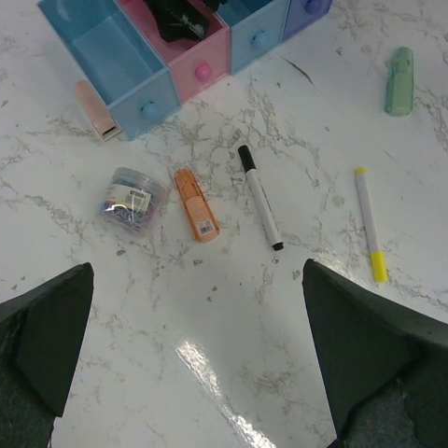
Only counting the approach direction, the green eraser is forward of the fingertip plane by 29.8 cm.
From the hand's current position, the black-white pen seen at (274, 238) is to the right.
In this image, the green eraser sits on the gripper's right.
